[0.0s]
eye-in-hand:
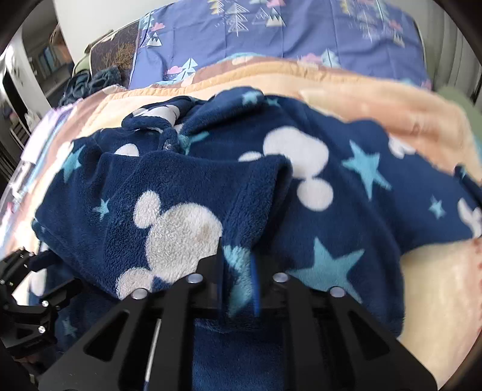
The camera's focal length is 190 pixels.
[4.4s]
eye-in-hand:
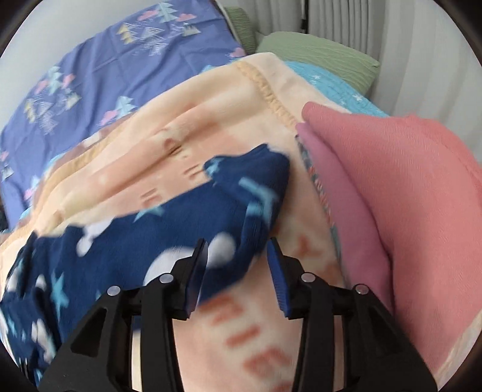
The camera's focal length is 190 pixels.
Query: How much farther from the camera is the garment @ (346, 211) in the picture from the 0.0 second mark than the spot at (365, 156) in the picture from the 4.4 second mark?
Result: 0.030 metres.
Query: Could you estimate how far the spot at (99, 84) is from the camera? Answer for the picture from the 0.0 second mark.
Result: 0.635 metres.
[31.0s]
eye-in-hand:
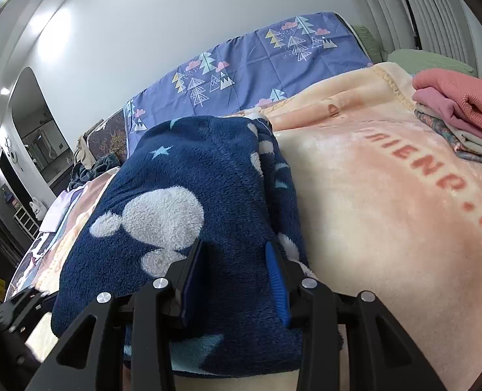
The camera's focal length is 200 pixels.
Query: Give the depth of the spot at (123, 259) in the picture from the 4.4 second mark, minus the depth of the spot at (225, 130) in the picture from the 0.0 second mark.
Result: -0.042 metres.
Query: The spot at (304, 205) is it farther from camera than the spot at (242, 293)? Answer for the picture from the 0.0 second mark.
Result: Yes.
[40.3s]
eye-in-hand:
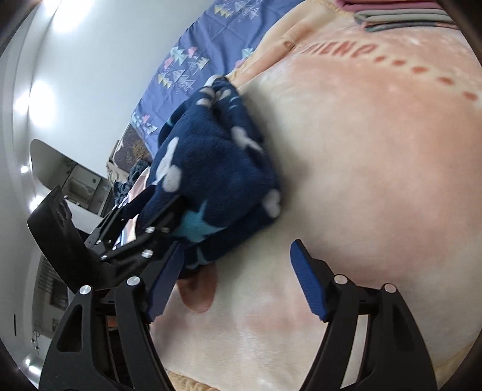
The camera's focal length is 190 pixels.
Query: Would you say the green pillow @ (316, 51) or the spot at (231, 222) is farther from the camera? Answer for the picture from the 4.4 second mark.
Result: The green pillow @ (316, 51).
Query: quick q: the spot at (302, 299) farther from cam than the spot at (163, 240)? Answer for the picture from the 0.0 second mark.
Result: No.
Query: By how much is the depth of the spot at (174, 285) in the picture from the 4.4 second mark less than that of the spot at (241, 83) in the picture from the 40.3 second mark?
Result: 0.405 metres.
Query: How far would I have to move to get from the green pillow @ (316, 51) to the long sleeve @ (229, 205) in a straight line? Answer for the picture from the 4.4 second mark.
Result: 0.647 metres.
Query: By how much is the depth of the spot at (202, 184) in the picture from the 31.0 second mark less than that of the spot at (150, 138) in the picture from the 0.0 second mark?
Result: 0.047 metres.
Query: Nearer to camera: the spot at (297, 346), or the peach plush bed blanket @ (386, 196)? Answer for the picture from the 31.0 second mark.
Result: The spot at (297, 346).
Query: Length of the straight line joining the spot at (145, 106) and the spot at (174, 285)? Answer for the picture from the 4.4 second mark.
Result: 0.401 metres.
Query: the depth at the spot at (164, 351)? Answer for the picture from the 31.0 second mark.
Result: 0.045 metres.
